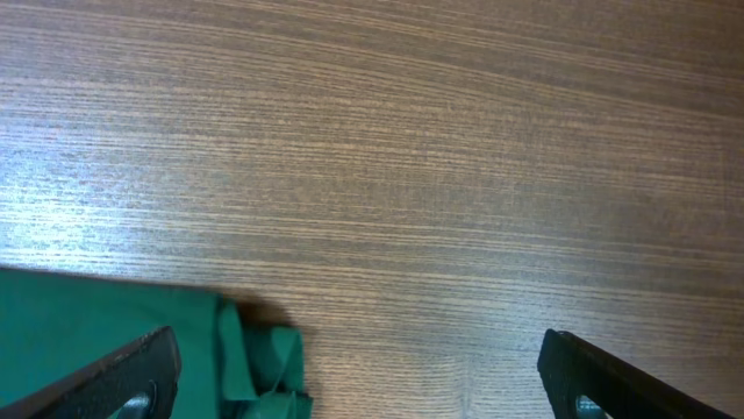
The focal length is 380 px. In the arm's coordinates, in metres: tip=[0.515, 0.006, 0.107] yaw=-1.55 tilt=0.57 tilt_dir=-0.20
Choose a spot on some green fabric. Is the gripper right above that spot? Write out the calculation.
Green fabric: pixel (71, 318)
Where the gripper would land: (339, 297)
Error right in the image ≈ -0.137 m
Error up in the image ≈ -0.010 m
Image right, in the arm's axes = (cos(yaw), sin(yaw)) = (cos(-1.55), sin(-1.55)) = (0.021, -1.000)
Image up, in the arm's axes = (-sin(yaw), cos(yaw)) = (1.000, 0.021)
Move = error right × image right + error up × image up = -0.137 × (0.021, -1.000) + (-0.010) × (1.000, 0.021) = (-0.013, 0.137) m
Target = tip + move = (0.515, 0.006) + (-0.013, 0.137) = (0.502, 0.143) m
Length of the move = √((-0.013)² + 0.137²) = 0.138 m
Lined up (within 0.02 m)? 0.138 ≥ 0.02, so no
